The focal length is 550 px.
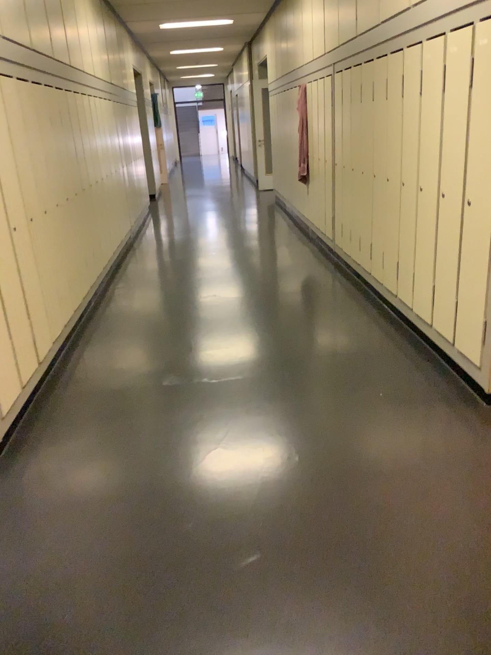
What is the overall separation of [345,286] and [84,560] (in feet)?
10.8

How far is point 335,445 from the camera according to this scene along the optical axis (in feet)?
8.28

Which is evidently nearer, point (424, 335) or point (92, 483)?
point (92, 483)

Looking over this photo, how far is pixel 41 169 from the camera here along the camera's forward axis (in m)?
3.53

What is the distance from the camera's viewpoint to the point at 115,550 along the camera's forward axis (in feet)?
6.54

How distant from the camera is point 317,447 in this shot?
8.26 feet

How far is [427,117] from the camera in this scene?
303 centimetres

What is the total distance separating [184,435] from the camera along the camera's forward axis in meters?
2.70

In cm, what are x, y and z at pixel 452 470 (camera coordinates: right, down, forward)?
(87, 63, 228)

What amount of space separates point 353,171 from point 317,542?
337cm

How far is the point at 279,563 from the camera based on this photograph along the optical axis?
1.88m

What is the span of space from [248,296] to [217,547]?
2843 millimetres

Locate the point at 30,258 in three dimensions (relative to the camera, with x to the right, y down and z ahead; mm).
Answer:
(-1226, -355, 3141)

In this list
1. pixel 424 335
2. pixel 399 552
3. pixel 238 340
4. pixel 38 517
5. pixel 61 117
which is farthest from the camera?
pixel 61 117

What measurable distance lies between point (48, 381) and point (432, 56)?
286cm

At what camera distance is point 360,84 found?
418 cm

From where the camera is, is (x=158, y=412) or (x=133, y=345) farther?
(x=133, y=345)

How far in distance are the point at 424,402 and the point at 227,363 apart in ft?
3.99

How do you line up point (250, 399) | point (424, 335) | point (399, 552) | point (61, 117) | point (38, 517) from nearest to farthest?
1. point (399, 552)
2. point (38, 517)
3. point (250, 399)
4. point (424, 335)
5. point (61, 117)

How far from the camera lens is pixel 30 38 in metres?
3.70

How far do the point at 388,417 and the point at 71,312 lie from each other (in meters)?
2.41

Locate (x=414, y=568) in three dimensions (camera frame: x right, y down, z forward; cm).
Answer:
(56, 82, 182)

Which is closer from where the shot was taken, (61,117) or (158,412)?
(158,412)
